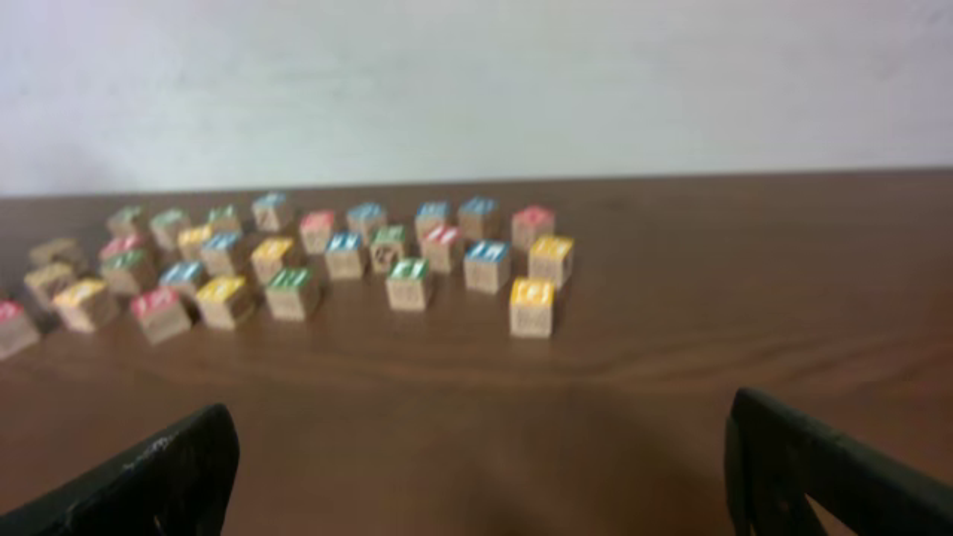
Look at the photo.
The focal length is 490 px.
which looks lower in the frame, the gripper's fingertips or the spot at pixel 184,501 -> the spot at pixel 184,501
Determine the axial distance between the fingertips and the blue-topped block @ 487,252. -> 11.8 inches
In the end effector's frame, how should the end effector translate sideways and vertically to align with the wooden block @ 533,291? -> 1.7 inches to the right / 3.7 inches down
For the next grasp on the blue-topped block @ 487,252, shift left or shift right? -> right
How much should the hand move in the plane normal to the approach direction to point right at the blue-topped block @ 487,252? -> 0.4 inches to the right / 3.4 inches down
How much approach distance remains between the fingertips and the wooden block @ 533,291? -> 9.6 inches
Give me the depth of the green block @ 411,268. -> 15.5 inches
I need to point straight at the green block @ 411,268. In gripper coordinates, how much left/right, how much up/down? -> 2.0 inches to the left / 3.7 inches down
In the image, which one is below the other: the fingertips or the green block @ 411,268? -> the fingertips
